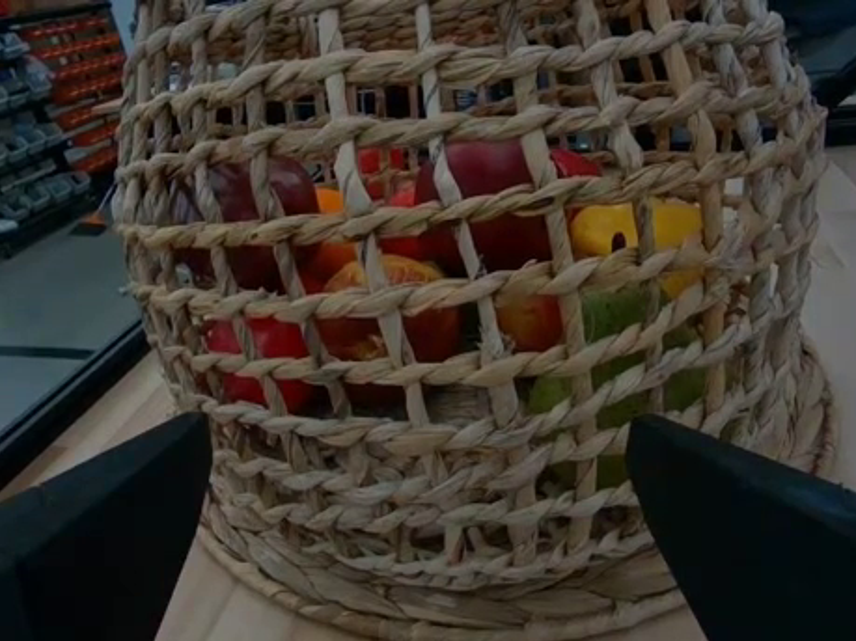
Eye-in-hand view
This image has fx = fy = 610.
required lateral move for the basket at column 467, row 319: right
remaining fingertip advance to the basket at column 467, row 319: 0.083 m
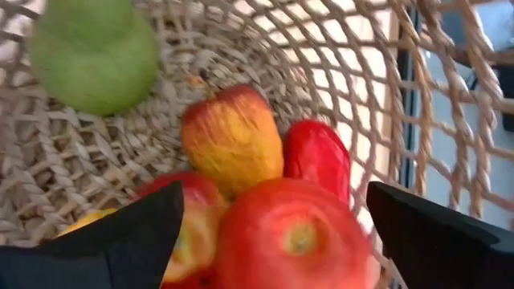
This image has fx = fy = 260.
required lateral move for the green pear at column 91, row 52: left
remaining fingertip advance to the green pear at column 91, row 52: 0.069 m
